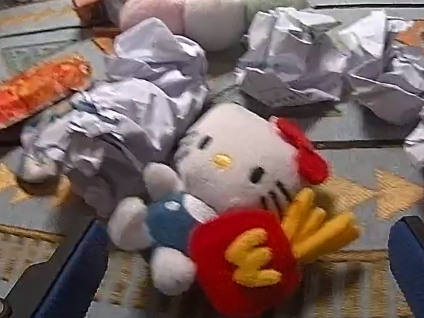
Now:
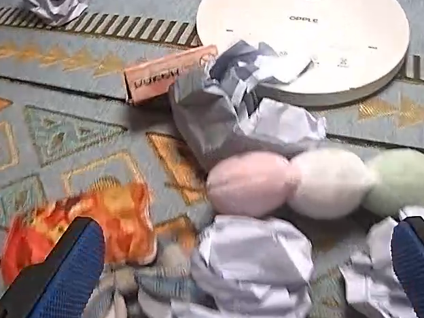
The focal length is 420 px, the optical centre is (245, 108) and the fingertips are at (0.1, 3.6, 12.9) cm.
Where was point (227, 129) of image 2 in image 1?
out of view
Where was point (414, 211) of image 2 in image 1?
[283, 9]
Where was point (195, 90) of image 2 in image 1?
out of view
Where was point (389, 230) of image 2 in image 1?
[261, 19]
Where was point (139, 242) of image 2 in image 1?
[74, 75]
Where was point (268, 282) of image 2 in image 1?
[161, 62]
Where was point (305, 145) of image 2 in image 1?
out of view
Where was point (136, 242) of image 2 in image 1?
[71, 75]
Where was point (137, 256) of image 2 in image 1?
[72, 85]
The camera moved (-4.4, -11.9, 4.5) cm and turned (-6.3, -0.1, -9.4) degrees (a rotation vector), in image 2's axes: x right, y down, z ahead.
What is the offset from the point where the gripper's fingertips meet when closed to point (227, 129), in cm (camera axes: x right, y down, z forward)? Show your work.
Same point in image 1: out of view, so can't triangulate
Estimated depth ≈ 19.4 cm
Right of the camera = (x − centre x) × depth / focal length = (227 − 245) × 19.4 / 420 = -0.8 cm
Down from the camera = (y − centre y) × depth / focal length = (129 − 108) × 19.4 / 420 = 1.0 cm
From the fingertips = (right, down, depth) − fingertips = (-0.8, 1.0, 19.4) − (0.1, 3.6, 12.9) = (-0.9, -2.6, 6.5) cm
Between the fingers? no
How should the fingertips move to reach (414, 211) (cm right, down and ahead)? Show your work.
Same point in image 1: (283, 9)
Lens distortion: noticeable, but triangulation still works here
With the camera's turn undone = (283, 9) rotated by (6.3, 0.1, 9.4) degrees = (305, -33)
Disparity in y = -33 − 211 = -244 px
Pixels from centre = -33 − 108 = -141 px
Depth = (focal length × move down − pixels from centre × move ahead) / disparity = (420 × (-11.9) − (-141) × 4.5) / (-244) = (-4998 − (-634.5)) / (-244) = -4363.5 / (-244) = 17.9 cm
Right of the camera ≈ 7.8 cm
Down from the camera ≈ 4.8 cm
From the fingertips = (right, down, depth) − fingertips = (7.8, 4.8, 17.9) − (0.1, 3.6, 12.9) = (7.7, 1.2, 5.0) cm
Between the fingers? no
